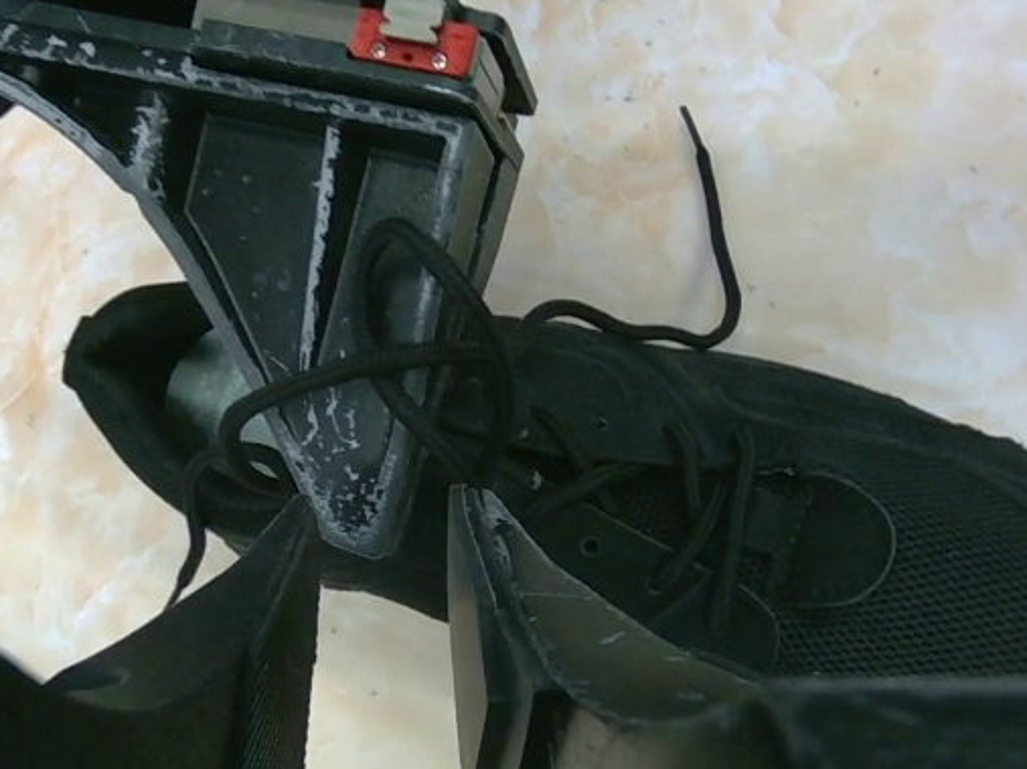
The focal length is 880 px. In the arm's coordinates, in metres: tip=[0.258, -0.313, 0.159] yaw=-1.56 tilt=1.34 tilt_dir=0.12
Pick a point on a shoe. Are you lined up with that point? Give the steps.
Shoe: at (811, 529)
Where the gripper would land if lowered vertically: (598, 644)
Gap right in the image ≈ 0.064 m
Gap up in the image ≈ 0.007 m
Image right, in the arm's axes = (cos(yaw), sin(yaw)) = (cos(-1.56), sin(-1.56)) = (0.011, -1.000)
Image up, in the arm's axes = (-sin(yaw), cos(yaw)) = (1.000, 0.011)
Move = gap right × image right + gap up × image up = 0.064 × (0.011, -1.000) + 0.007 × (1.000, 0.011) = (0.008, -0.064) m
Target = tip + move = (0.258, -0.313) + (0.008, -0.064) = (0.266, -0.377) m
Length of the move = √(0.008² + (-0.064)²) = 0.064 m
Lined up (within 0.02 m)? 0.064 ≥ 0.02, so no
